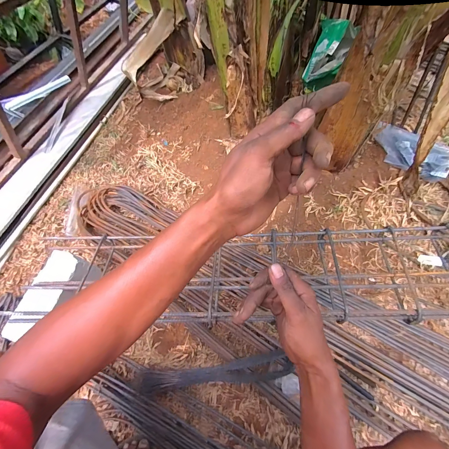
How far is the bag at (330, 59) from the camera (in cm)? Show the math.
Opposite edges: (344, 19), (308, 90)
Real size ≈ 26.6 cm
Size in pixels = √((344 − 308)² + (90 − 19)²) = 80 px
Focal length ≈ 250 px
Distance from the camera = focal length × real size / size in pixels = 250 × 26.6 / 80 = 83.1 cm
